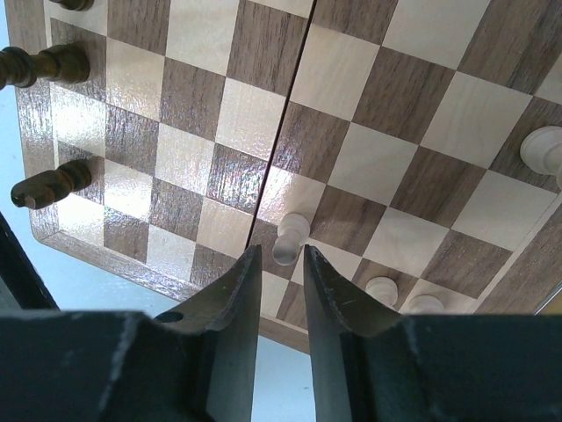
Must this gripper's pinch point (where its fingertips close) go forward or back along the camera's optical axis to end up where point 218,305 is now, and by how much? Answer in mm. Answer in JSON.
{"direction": "back", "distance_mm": 67}

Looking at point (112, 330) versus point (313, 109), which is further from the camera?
point (313, 109)

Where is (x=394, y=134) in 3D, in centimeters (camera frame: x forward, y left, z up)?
(14.2, -4.6, 3.3)

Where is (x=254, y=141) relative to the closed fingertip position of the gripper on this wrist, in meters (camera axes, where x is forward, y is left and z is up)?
(0.008, 0.013, 0.050)

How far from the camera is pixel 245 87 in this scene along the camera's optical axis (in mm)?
148

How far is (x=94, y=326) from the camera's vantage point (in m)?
0.034

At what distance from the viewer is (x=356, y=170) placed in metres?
0.153

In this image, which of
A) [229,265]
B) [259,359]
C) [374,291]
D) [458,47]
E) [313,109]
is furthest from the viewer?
[259,359]

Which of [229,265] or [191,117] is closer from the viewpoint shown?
[191,117]

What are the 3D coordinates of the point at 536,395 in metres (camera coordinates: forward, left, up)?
(0.030, -0.022, -0.016)

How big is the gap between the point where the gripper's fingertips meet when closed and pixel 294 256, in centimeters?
0.9

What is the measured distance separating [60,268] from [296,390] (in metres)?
0.211

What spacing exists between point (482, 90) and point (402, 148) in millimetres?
35

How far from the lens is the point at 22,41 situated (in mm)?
166

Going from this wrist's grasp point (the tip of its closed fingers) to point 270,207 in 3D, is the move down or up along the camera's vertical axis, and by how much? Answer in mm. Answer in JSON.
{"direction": "up", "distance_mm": 19}

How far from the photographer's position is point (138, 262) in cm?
21.2

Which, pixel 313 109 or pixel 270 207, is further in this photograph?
pixel 270 207

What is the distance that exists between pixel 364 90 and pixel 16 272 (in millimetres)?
326

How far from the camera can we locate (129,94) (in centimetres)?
16.3

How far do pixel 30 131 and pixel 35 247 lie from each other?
0.394 ft

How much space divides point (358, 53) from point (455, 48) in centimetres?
3.5

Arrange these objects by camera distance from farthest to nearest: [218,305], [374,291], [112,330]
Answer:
[374,291] > [218,305] > [112,330]

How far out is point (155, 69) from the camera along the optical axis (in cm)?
15.4

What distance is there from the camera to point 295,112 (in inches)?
5.81

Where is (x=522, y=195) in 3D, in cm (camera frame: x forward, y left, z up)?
(14.1, -9.9, 0.7)

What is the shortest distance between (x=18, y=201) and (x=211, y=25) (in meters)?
0.121

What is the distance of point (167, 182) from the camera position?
180 millimetres
